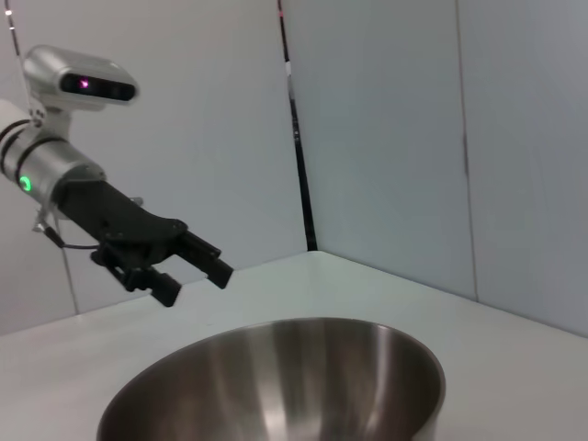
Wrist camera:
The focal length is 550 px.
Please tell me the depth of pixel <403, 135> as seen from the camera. 73.0 centimeters
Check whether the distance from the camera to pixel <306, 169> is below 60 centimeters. Nope
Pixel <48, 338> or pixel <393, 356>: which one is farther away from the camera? Pixel <48, 338>
